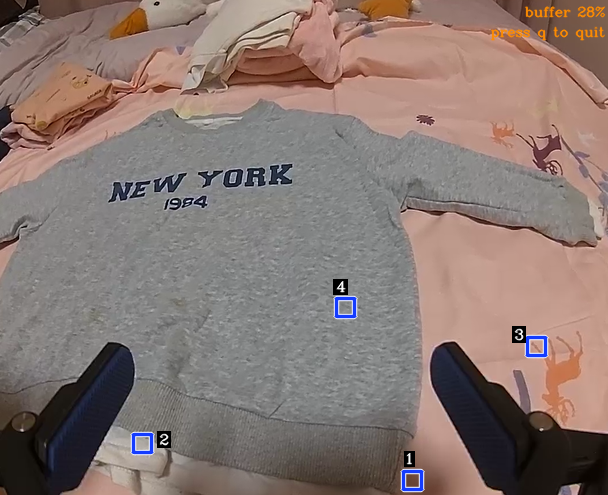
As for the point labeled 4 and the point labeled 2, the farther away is the point labeled 4.
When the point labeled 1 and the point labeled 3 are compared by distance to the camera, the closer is the point labeled 1.
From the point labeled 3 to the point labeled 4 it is 0.16 metres.
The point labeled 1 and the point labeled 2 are 0.17 metres apart.
